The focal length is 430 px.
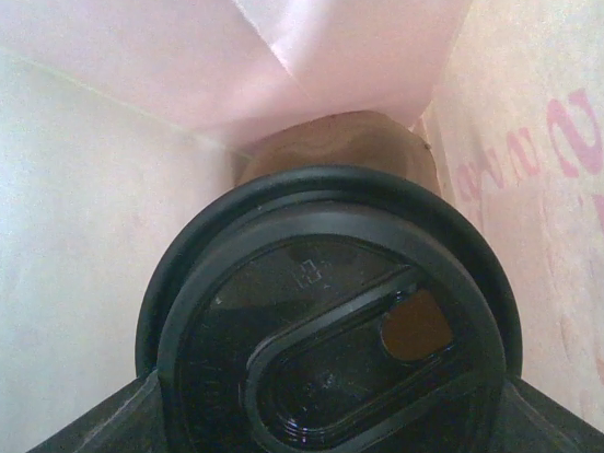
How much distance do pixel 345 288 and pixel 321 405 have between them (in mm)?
26

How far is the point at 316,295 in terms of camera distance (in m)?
0.086

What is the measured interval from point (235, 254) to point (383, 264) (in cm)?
2.9

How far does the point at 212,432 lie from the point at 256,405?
0.46 inches

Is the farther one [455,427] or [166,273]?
[166,273]

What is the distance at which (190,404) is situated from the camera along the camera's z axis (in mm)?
73

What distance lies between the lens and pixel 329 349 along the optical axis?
87mm

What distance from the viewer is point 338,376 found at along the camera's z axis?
0.288ft

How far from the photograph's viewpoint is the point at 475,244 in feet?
0.305

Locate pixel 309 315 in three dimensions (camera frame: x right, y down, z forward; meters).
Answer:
(0.001, 0.018, 0.086)

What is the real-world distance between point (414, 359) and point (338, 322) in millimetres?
18

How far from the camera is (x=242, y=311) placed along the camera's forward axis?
3.42 inches

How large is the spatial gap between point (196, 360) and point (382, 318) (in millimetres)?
39

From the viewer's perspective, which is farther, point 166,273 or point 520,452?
point 166,273

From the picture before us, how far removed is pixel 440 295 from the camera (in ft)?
0.271

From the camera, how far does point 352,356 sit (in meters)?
0.087

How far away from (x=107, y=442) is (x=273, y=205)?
5.2 cm

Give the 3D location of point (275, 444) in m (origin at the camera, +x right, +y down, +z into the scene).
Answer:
(-0.005, 0.045, 0.086)

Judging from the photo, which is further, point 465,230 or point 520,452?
point 465,230

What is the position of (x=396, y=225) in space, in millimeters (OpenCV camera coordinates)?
(18, 0, 80)

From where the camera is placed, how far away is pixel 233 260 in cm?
8.3
